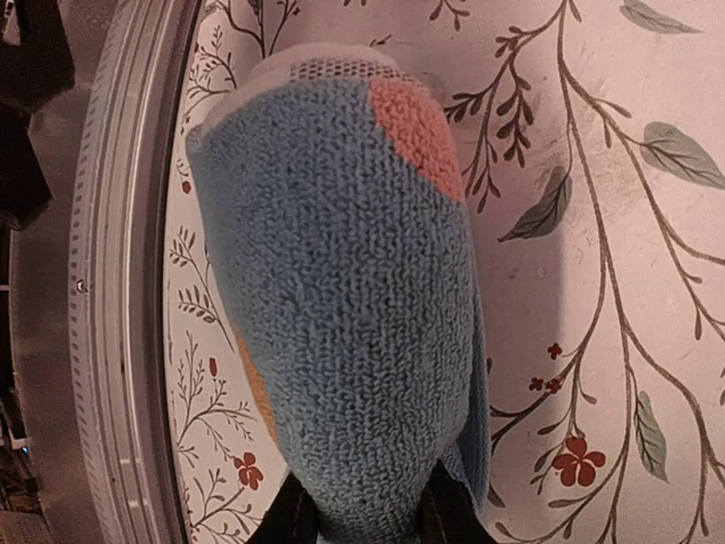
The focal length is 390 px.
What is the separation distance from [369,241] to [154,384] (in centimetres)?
20.3

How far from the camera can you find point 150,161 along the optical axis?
20.0cm

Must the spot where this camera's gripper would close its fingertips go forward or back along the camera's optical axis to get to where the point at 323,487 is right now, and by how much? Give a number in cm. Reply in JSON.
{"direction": "back", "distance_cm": 2.9}

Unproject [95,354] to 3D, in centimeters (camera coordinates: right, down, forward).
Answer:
(-19.5, 6.1, 22.9)

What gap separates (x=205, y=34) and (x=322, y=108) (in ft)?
0.574

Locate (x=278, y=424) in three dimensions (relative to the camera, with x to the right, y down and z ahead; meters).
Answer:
(-0.016, 0.029, 0.068)

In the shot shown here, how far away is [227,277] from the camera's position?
0.072 m

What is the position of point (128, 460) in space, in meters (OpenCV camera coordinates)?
(-0.164, 0.133, 0.211)

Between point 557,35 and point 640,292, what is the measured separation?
0.078 meters

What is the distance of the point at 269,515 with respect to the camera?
6.1 cm

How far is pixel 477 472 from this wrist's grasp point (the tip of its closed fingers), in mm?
30

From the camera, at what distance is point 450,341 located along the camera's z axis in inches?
2.79

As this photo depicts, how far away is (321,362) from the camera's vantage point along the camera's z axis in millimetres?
64

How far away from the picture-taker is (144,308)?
8.03 inches

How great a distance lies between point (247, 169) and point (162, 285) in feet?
0.509

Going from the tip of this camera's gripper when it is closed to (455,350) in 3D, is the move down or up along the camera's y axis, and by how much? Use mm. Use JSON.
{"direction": "up", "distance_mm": 37}

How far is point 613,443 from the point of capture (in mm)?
83

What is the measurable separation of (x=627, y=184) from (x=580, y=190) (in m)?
0.014

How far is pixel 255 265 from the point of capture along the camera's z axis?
66 millimetres

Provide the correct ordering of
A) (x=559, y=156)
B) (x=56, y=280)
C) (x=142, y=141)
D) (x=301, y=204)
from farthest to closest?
(x=56, y=280) > (x=142, y=141) > (x=559, y=156) > (x=301, y=204)

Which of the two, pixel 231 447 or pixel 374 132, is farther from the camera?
pixel 231 447

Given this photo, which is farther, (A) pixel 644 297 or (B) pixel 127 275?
(B) pixel 127 275

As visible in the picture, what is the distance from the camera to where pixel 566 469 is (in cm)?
8.9

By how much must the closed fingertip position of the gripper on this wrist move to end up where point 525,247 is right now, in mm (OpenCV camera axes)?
(42, -58, 5)

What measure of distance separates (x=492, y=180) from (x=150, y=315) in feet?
0.646

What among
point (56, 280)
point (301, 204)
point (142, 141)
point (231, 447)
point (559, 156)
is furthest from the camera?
point (56, 280)

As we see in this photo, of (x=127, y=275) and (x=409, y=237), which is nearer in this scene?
(x=409, y=237)
